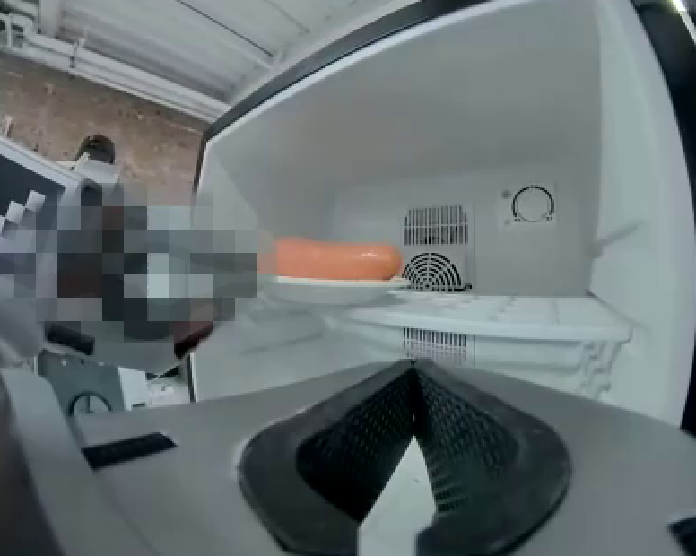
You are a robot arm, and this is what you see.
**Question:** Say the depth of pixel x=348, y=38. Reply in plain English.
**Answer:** Looks like 5.2 inches.

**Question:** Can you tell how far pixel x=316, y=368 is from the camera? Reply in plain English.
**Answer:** Estimated at 16.2 inches.

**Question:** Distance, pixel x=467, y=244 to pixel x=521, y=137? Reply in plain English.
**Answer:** It's about 5.4 inches.

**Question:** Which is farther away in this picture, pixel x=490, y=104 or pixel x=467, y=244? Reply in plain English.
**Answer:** Pixel x=467, y=244, I'd say.

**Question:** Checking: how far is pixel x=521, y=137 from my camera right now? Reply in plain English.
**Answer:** 6.7 inches from the camera.

